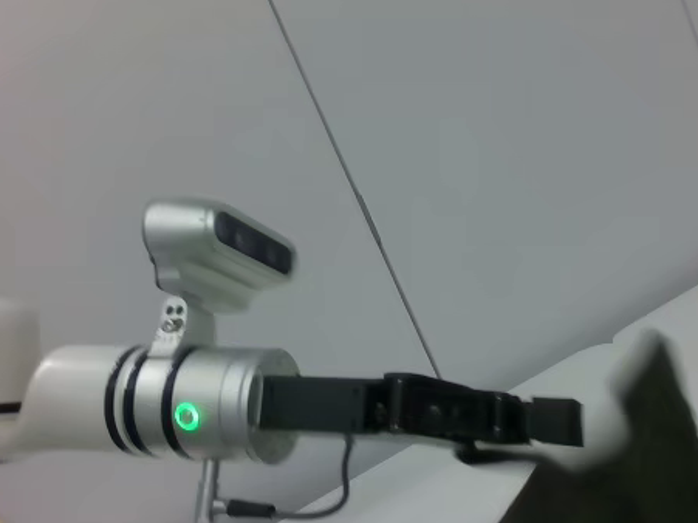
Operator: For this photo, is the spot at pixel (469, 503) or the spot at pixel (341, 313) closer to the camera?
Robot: spot at pixel (469, 503)
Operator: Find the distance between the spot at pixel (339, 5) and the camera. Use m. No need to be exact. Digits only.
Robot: 0.82
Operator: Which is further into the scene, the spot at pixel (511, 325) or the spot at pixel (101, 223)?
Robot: spot at pixel (511, 325)
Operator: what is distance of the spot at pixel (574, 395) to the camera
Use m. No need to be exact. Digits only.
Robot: 0.79
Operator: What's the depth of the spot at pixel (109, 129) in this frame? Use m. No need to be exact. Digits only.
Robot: 0.77
